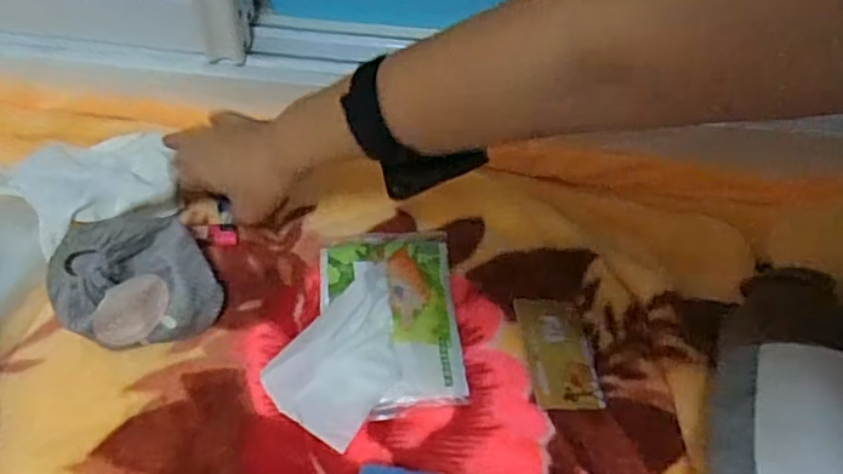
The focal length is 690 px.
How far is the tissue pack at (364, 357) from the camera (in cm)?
50.9
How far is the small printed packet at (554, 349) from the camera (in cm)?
51.7
